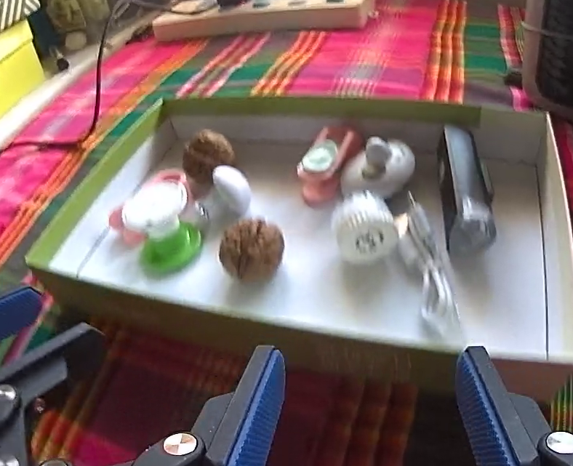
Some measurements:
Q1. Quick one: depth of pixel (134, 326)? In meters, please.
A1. 0.198 metres.

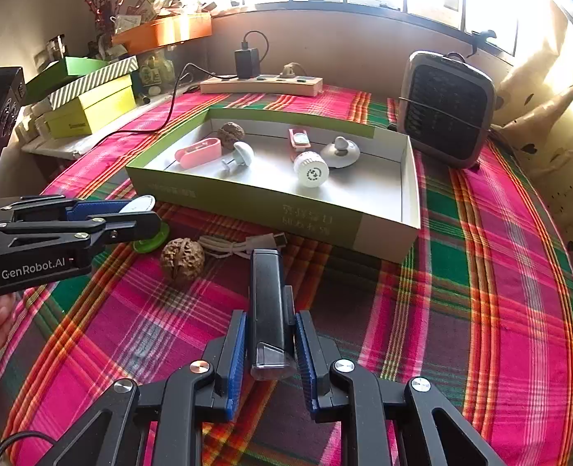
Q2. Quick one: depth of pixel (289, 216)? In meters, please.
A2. 0.168 metres.

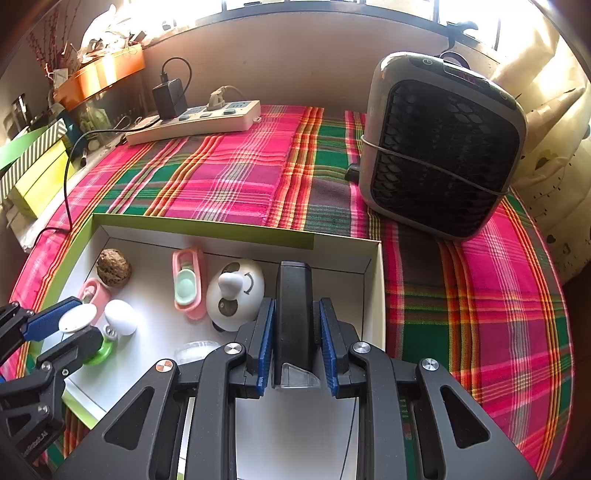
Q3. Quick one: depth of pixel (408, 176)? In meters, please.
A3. 0.135 metres.

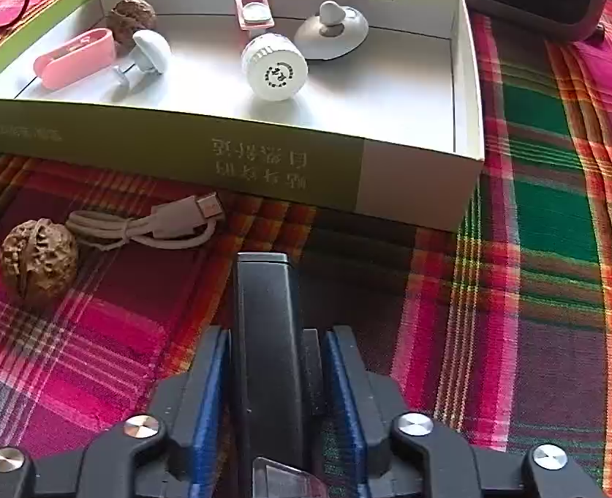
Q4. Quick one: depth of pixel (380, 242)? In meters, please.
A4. 0.152 metres.

